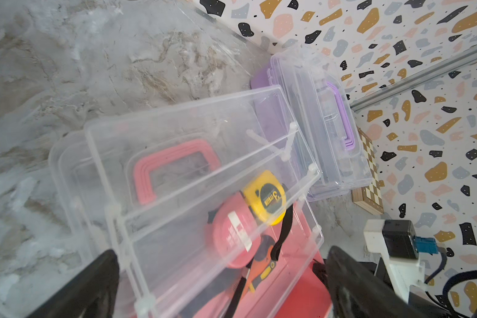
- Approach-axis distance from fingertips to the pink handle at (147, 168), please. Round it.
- 7in
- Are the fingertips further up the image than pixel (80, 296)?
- yes
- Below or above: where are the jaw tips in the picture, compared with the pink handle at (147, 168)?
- below
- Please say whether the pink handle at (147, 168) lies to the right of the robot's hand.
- no
